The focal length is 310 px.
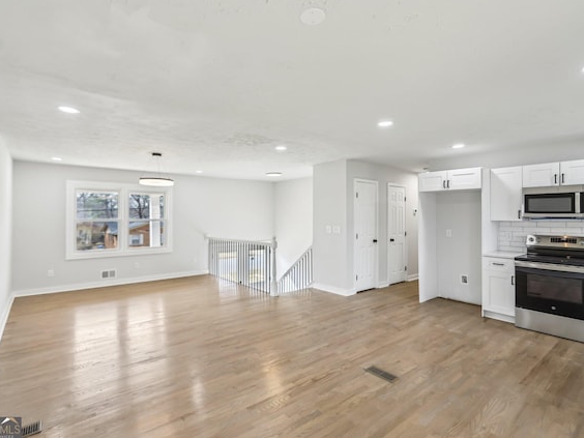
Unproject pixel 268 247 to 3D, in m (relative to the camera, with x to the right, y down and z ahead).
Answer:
(-0.49, 0.60, 6.43)

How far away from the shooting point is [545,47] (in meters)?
1.98

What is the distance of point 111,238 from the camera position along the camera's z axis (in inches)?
272

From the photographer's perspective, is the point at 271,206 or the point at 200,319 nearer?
the point at 200,319

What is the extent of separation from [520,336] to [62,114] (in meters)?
5.86

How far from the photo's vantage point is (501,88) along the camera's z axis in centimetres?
260

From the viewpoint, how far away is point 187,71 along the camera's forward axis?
7.42 feet

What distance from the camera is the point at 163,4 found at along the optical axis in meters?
1.53

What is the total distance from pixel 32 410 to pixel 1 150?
11.3ft

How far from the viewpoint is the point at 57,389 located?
2.72 metres

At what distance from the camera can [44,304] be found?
5.34 meters

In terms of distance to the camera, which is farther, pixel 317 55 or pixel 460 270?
pixel 460 270

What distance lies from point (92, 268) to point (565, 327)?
811 cm

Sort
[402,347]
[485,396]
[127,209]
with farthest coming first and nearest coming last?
[127,209], [402,347], [485,396]

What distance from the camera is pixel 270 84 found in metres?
2.48

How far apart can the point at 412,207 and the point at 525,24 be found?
19.7 ft

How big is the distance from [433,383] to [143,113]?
3798mm

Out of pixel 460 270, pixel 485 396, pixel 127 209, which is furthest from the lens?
pixel 127 209

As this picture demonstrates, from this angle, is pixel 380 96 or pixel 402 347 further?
pixel 402 347

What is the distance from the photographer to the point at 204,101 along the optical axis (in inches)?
112

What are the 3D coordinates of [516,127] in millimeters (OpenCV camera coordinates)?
(2620, -1067, 3697)

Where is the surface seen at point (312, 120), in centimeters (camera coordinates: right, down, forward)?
(22, -109, 344)

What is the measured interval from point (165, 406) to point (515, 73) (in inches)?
146
